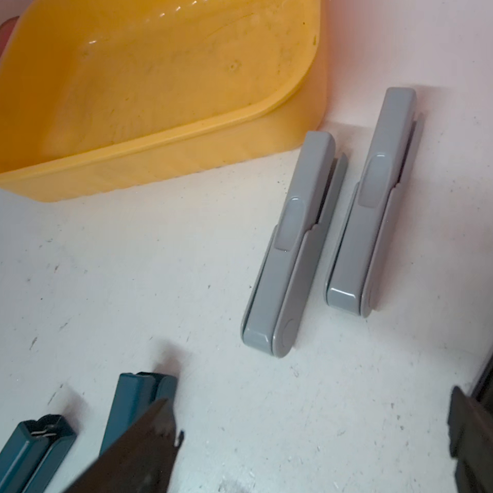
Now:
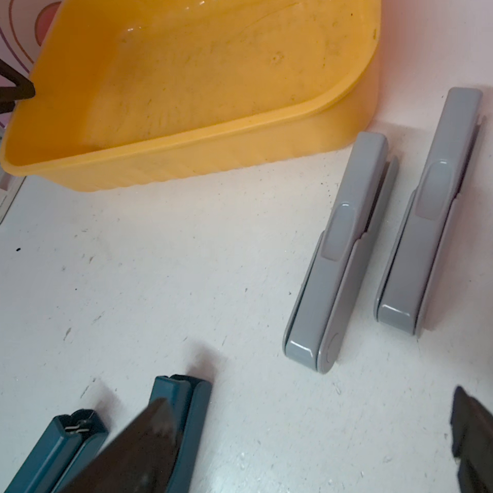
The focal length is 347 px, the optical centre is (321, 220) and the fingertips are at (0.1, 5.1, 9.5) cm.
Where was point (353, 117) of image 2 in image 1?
[303, 117]
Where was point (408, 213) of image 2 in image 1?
[352, 203]
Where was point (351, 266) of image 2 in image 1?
[303, 256]
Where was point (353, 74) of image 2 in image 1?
[297, 76]
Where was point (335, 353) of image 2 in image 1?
[292, 339]
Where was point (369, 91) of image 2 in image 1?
[317, 93]
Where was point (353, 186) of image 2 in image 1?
[302, 181]
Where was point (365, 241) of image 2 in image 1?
[316, 232]
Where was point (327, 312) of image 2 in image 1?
[280, 300]
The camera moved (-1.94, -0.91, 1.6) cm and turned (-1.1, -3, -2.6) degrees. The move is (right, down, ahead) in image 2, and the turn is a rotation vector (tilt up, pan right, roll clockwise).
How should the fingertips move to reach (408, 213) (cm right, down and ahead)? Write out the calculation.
Match in image 1: (352, 203)
Lens distortion: small
Corrected for the turn = (352, 203) rotated by (1.1, 3, 2.6) degrees = (371, 198)
Disparity in x = 371 - 408 = -37 px
Pixels from centre = 371 - 321 = 50 px
Depth = (focal length * move right - pixels from centre * move ahead) / disparity = (347 * (-1.94) - 50 * 1.6) / (-37) = (-673.18 - 80) / (-37) = -753.18 / (-37) = 20.4 cm
Right of the camera = (x - centre x) * depth / focal length = (408 - 321) * 20.4 / 347 = 5.1 cm
Down from the camera = (y - centre y) * depth / focal length = (213 - 220) * 20.4 / 347 = -0.4 cm
From the fingertips = (right, down, depth) - fingertips = (5.1, -0.4, 20.4) - (0.1, 5.1, 9.5) = (5.0, -5.5, 10.9) cm
Is that point where the fingertips would close? no
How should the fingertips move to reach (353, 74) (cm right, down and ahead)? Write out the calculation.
Match in image 1: (297, 76)
Lens distortion: small
Corrected for the turn = (297, 76) rotated by (1.1, 3, 2.6) degrees = (322, 68)
Disparity in x = 322 - 353 = -31 px
Pixels from centre = 322 - 321 = 1 px
Depth = (focal length * move right - pixels from centre * move ahead) / disparity = (347 * (-1.94) - 1 * 1.6) / (-31) = (-673.18 - 1.6) / (-31) = -674.78 / (-31) = 21.8 cm
Right of the camera ~ 2.1 cm
Down from the camera ~ -8.5 cm
From the fingertips = (right, down, depth) - fingertips = (2.1, -8.5, 21.8) - (0.1, 5.1, 9.5) = (2.0, -13.6, 12.3) cm
Is that point where the fingertips would close? no
